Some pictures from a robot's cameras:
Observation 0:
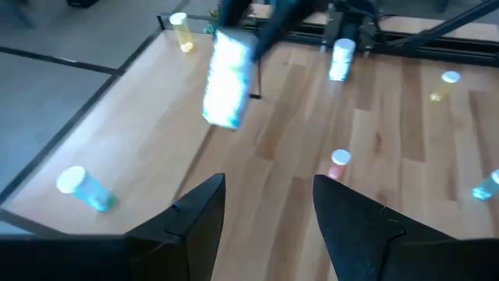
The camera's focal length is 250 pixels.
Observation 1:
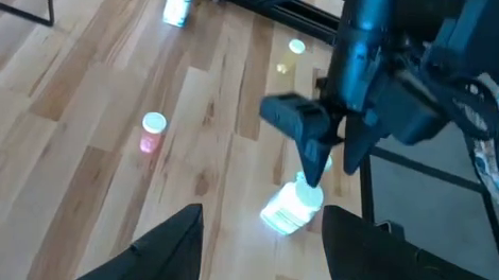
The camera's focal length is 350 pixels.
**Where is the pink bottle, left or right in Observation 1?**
left

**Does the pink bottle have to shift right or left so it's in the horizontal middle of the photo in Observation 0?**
left

